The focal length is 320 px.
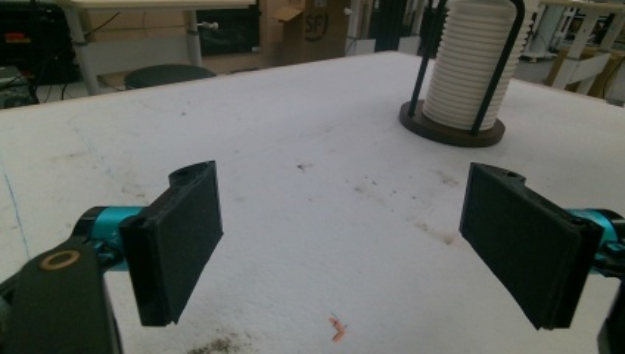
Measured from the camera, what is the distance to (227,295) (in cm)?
15.1

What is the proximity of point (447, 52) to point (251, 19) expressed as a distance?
2545 mm

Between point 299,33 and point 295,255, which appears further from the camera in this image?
point 299,33

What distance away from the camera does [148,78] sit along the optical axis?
1047 mm

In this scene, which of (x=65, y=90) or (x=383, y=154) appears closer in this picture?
(x=383, y=154)

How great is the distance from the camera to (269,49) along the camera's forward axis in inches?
102.65

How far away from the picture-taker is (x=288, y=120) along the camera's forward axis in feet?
1.11

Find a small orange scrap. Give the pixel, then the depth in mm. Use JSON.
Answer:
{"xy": [338, 328], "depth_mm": 141}

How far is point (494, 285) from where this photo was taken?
168 millimetres

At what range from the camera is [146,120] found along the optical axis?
1.028 ft

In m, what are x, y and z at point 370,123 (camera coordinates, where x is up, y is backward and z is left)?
(0.059, -0.349, -0.063)

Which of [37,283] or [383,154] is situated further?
[383,154]

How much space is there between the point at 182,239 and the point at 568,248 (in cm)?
8.1

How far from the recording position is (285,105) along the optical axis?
0.38 metres

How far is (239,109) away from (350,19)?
2.30 metres

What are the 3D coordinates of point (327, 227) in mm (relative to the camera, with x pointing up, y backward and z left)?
(-31, -197, -9)

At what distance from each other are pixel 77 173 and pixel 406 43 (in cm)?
236.0

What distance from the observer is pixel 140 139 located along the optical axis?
279mm
